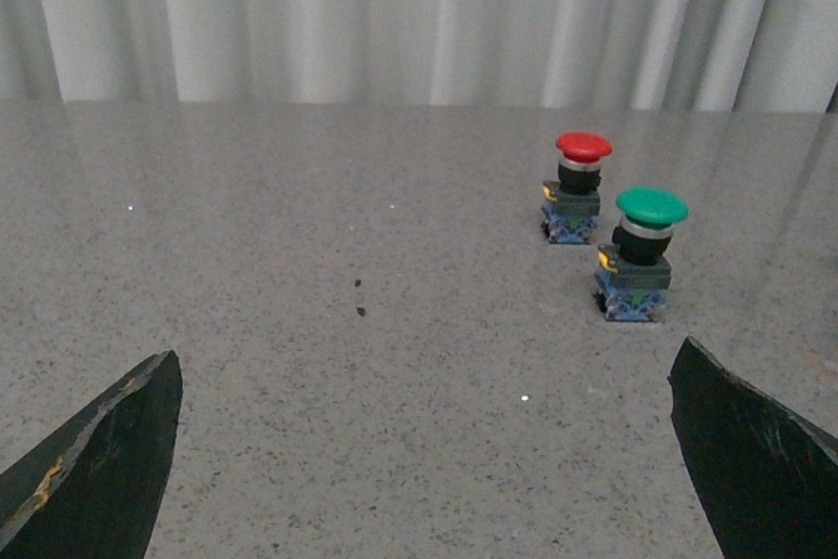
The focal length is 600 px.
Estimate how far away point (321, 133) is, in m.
0.656
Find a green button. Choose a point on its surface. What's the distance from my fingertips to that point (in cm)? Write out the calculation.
Where the fingertips would meet: pixel (414, 365), depth ≈ 10.2 cm
Green button: pixel (654, 208), depth ≈ 32.4 cm
Forward = object depth - fingertip depth = 32.4 - 10.2 = 22.2 cm
Right of the fingertips ≈ 15.2 cm
Down from the fingertips ≈ -3.9 cm
Total distance = sqrt(forward^2 + right^2 + down^2) = sqrt(22.2^2 + 15.2^2 + (-3.9)^2) = 27.2 cm
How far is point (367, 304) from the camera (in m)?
0.374
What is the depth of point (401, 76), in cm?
73.9
